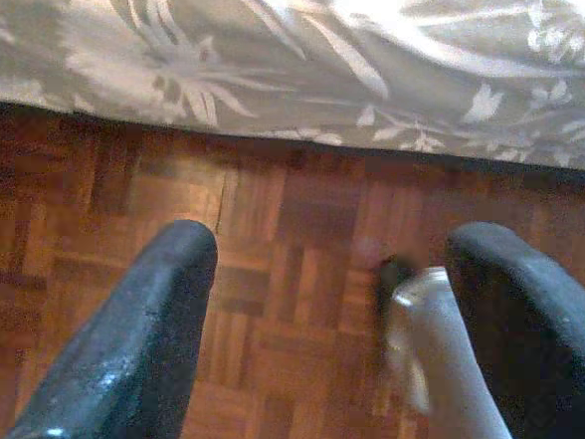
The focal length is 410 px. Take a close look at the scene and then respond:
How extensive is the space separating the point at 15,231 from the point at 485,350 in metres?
0.834

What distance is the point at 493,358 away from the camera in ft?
0.262

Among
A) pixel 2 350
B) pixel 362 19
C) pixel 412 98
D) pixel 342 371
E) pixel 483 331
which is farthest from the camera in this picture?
pixel 2 350

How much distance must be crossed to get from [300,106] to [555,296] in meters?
0.348

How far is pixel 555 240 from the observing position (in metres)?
0.627

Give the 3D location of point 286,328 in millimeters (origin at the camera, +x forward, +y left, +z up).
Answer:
(671, 12, -182)

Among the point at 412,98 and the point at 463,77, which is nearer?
the point at 463,77

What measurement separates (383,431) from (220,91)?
58.8cm

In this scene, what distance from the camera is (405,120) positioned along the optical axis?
37.7cm

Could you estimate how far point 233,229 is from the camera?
2.228ft

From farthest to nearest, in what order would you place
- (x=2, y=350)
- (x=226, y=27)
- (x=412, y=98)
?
(x=2, y=350) → (x=412, y=98) → (x=226, y=27)

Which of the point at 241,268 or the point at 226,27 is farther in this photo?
the point at 241,268

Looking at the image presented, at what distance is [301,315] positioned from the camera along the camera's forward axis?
667mm

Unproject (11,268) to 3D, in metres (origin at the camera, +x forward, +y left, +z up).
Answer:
(0.718, 0.503, -0.087)

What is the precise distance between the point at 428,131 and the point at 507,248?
339 mm

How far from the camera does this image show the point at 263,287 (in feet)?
2.214

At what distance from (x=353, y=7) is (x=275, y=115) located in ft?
0.540

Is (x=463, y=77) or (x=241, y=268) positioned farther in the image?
(x=241, y=268)

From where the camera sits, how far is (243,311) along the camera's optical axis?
26.73 inches

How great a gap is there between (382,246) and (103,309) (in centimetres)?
61.2

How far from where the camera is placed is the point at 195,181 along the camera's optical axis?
67.8 centimetres

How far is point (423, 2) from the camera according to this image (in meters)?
0.261

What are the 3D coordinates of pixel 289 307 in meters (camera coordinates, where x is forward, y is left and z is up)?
(0.670, 0.007, -0.147)
